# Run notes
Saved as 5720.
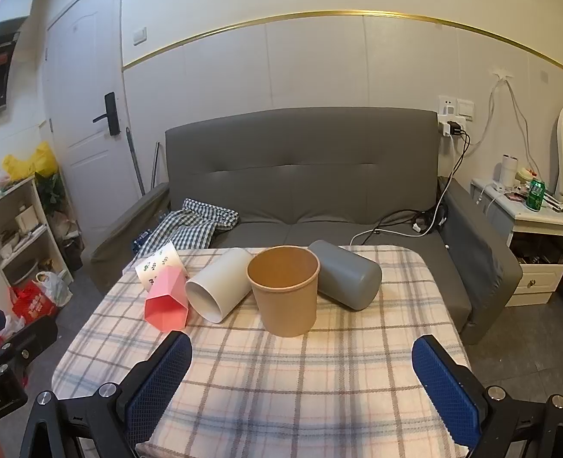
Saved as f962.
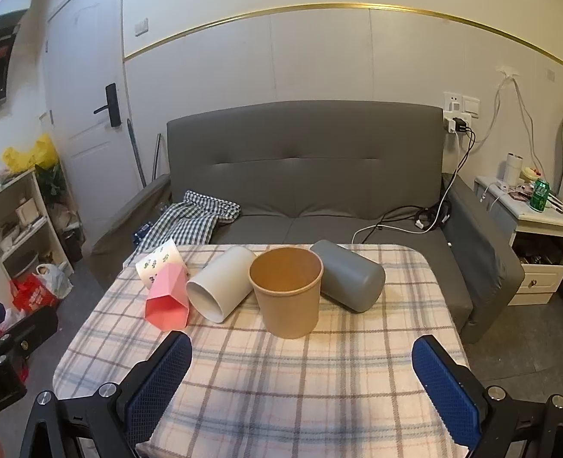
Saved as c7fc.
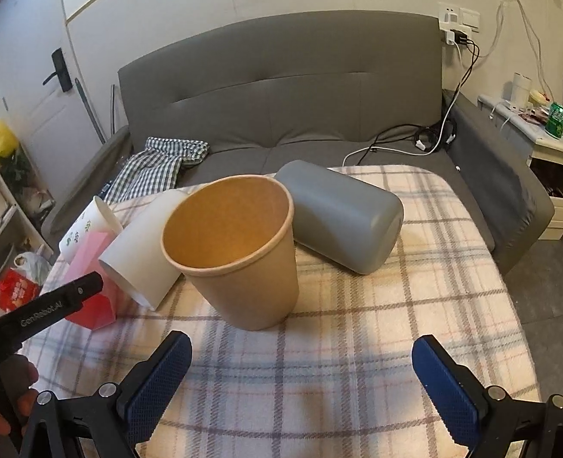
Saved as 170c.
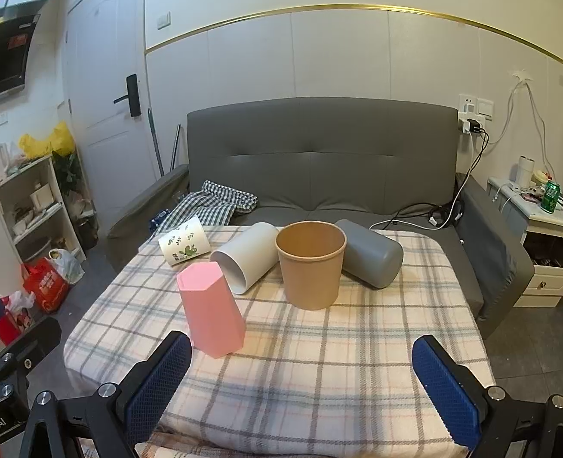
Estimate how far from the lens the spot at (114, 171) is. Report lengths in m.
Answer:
1.51 m
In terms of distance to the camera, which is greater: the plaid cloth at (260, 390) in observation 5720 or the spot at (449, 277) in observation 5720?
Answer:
the spot at (449, 277) in observation 5720
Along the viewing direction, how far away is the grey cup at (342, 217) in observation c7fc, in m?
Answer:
0.19 m
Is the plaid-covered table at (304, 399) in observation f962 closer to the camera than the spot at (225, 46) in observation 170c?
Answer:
yes
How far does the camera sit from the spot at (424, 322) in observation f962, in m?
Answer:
0.30 m
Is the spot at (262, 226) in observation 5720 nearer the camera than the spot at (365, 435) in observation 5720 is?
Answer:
no
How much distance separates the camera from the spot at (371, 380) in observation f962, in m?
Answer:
0.24 m
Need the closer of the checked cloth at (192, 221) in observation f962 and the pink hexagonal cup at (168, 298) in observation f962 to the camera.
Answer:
the pink hexagonal cup
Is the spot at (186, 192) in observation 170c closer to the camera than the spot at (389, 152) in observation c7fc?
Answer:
no
